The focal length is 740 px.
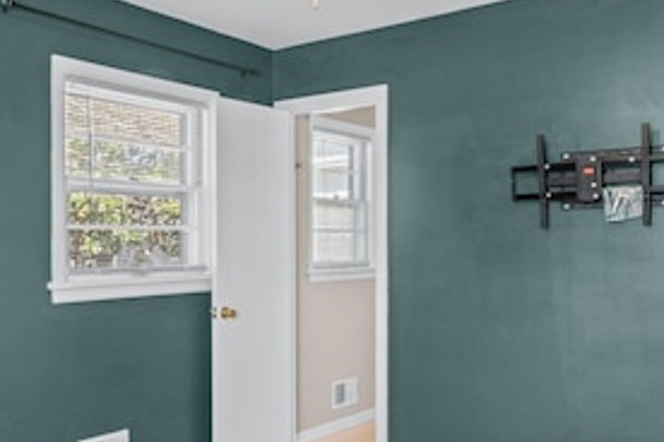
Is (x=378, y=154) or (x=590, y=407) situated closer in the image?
(x=590, y=407)

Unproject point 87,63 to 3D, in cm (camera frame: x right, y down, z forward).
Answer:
(-119, -76, 348)

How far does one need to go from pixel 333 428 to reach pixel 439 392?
129cm

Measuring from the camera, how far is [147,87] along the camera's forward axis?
378 centimetres

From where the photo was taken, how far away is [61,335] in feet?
11.0

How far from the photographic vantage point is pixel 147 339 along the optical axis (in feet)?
12.4

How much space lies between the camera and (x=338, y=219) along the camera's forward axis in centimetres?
538

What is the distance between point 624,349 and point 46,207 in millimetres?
2715

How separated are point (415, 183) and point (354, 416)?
201 centimetres

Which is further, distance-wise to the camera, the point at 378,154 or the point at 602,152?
the point at 378,154

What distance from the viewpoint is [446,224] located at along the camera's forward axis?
400cm

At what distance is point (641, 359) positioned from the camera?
11.3ft

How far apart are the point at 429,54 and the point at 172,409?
2372mm

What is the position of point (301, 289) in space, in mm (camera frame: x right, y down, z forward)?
(-212, 445, 4821)

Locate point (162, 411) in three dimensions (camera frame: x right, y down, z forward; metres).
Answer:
(-0.91, 1.01, 3.85)

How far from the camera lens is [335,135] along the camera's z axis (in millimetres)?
5379

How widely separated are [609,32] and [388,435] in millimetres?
2375

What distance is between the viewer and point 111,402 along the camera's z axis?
3.58m

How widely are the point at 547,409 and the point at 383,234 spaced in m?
1.23

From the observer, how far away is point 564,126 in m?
3.66
